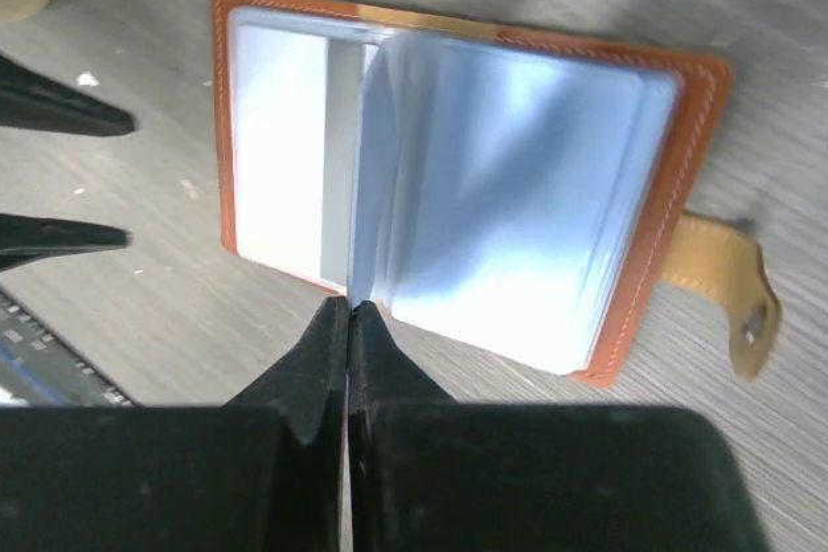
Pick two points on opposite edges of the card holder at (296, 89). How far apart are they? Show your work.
True size ≈ 17.7 cm
Edge pixels: (219, 155), (743, 234)
Apparent size = √((743 − 219)² + (234 − 155)²) = 530 px
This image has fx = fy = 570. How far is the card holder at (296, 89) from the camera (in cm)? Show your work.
Depth = focal length × true size / apparent size = 570 × 17.7 / 530 = 19.0 cm
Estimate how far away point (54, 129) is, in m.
0.19
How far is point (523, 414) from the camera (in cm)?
3.4
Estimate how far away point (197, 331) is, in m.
0.29
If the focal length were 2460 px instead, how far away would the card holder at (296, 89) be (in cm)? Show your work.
Depth = focal length × true size / apparent size = 2460 × 17.7 / 530 = 82.2 cm
